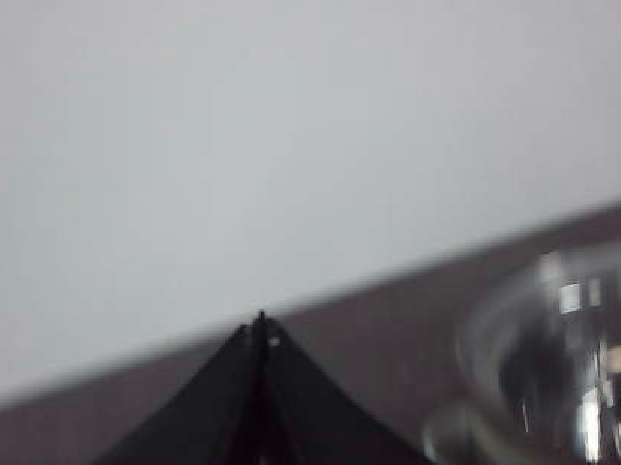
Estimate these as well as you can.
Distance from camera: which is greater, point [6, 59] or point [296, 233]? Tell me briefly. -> Point [296, 233] is further.
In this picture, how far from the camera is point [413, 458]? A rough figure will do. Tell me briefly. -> It's 0.08 meters away.
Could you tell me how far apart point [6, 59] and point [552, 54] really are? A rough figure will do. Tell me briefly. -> About 0.63 meters, straight-line.
